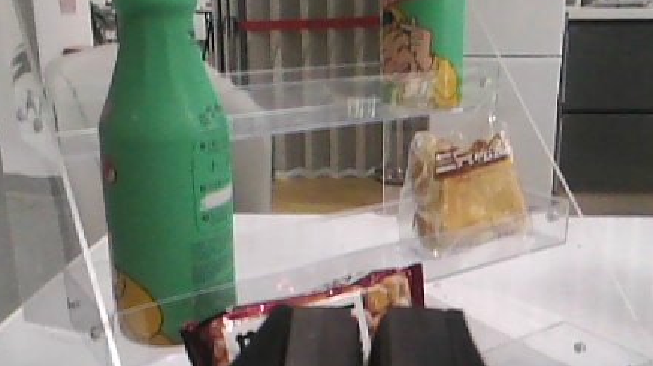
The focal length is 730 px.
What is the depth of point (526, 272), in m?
0.757
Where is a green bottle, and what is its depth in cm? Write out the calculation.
Pixel: (163, 124)
Edges: (101, 141), (227, 131)
Apparent size = sqrt((227 - 101)^2 + (141 - 131)^2) = 126 px
Actual size ≈ 6.2 cm
Distance from the camera = focal length * actual size / apparent size = 730 * 6.2 / 126 = 35.9 cm
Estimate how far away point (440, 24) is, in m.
0.539
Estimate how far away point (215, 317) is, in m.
0.360
